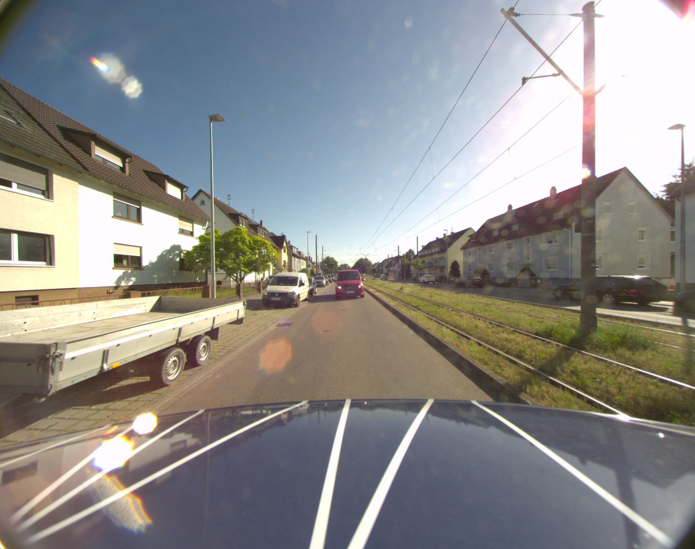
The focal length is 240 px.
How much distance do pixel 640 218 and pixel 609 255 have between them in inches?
186

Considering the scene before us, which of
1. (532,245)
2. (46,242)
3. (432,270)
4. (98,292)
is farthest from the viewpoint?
(432,270)

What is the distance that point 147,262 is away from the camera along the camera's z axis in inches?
591

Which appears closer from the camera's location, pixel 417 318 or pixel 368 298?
pixel 417 318

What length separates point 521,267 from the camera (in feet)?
103

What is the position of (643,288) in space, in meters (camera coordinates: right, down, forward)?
(13.30, 0.49, 11.02)

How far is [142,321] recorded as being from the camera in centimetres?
539

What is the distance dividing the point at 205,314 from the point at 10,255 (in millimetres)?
12871

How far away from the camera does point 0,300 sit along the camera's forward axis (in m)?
8.65

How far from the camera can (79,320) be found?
4.20m

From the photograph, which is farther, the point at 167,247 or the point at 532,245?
the point at 532,245

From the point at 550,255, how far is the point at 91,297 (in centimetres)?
3797

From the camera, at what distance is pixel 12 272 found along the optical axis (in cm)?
891

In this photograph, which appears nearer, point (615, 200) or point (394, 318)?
point (394, 318)

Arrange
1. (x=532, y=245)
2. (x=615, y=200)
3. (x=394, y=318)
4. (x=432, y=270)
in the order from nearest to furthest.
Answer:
(x=394, y=318) → (x=615, y=200) → (x=532, y=245) → (x=432, y=270)

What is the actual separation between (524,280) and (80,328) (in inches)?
1185

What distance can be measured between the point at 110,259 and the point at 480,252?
147 ft

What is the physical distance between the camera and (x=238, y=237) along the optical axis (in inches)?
682

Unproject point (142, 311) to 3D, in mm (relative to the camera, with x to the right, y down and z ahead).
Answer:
(-4652, 775, 5510)

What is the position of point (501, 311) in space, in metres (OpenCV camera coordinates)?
(6.40, 1.45, 10.24)

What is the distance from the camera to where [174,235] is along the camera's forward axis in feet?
57.1

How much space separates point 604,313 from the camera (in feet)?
33.1

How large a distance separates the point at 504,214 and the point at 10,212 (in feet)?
170
